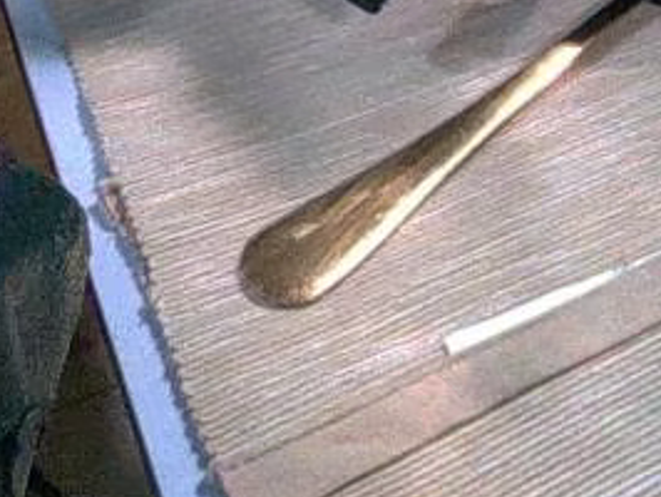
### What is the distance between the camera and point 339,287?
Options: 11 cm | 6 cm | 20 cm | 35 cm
20 cm

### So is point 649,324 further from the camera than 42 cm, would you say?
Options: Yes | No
No

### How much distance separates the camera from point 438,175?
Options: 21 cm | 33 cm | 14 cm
21 cm

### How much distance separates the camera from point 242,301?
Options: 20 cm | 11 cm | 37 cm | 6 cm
20 cm

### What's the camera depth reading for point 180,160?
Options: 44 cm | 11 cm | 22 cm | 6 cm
22 cm

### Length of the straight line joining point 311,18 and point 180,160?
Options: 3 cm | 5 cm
5 cm

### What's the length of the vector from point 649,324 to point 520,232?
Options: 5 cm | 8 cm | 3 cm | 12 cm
3 cm

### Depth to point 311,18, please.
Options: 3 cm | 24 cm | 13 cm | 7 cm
24 cm

